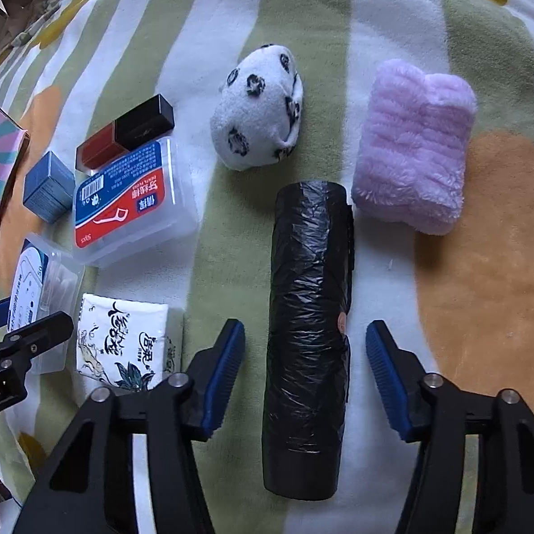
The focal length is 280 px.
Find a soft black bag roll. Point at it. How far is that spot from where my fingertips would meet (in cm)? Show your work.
Where the fingertips would meet: at (303, 331), depth ≈ 12.9 cm
Soft black bag roll: at (311, 255), depth ≈ 10.9 cm
Forward = object depth - fingertip depth = 10.9 - 12.9 = -2.0 cm
Right of the fingertips ≈ 0.3 cm
Down from the fingertips ≈ -3.7 cm
Distance = √(forward² + right² + down²) = √((-2.0)² + 0.3² + (-3.7)²) = 4.2 cm
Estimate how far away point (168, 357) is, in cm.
12.1
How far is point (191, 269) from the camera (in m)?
0.145
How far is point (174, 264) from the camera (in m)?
0.146
